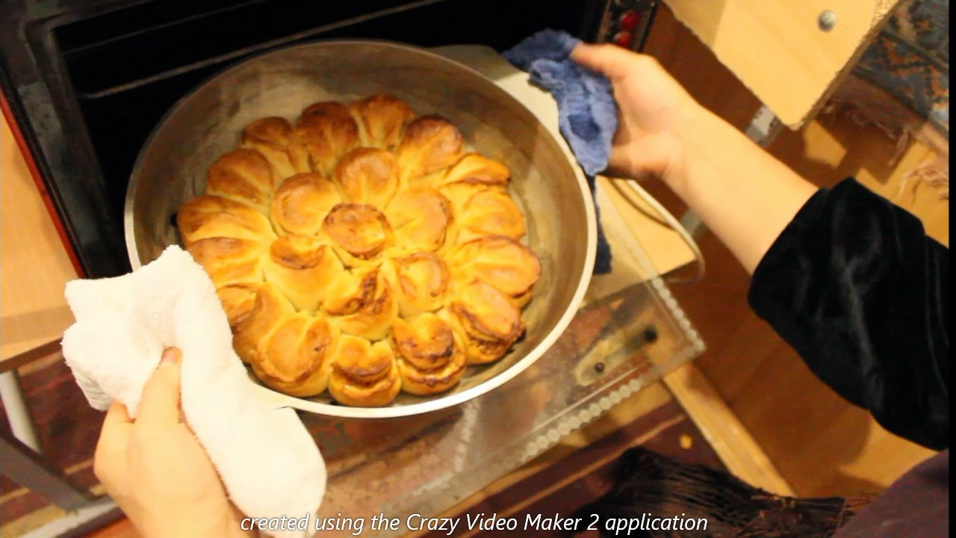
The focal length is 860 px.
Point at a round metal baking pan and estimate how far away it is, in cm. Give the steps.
Location: (426, 94)
Edges: (174, 109), (594, 243)
Size in the image = sqrt((594 - 174)^2 + (243 - 109)^2) = 441 px
Actual size ≈ 35.0 cm
Distance = focal length * actual size / size in the image = 860 * 35.0 / 441 = 68.3 cm
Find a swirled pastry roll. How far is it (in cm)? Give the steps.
Location: (362, 252)
Edges: (187, 201), (529, 299)
Size in the image = sqrt((529 - 187)^2 + (299 - 201)^2) = 356 px
Actual size ≈ 26.7 cm
Distance = focal length * actual size / size in the image = 860 * 26.7 / 356 = 64.5 cm
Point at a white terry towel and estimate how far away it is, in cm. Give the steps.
Location: (209, 381)
Edges: (95, 281), (316, 507)
Size in the image = sqrt((316 - 95)^2 + (507 - 281)^2) = 316 px
Actual size ≈ 18.4 cm
Distance = focal length * actual size / size in the image = 860 * 18.4 / 316 = 50.1 cm
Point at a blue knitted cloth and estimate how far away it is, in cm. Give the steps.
Location: (574, 108)
Edges: (546, 30), (609, 271)
Size in the image = sqrt((609 - 546)^2 + (271 - 30)^2) = 249 px
Actual size ≈ 20.3 cm
Distance = focal length * actual size / size in the image = 860 * 20.3 / 249 = 70.1 cm
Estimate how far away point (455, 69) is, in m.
0.68
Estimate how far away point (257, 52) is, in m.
0.65
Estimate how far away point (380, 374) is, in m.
0.60
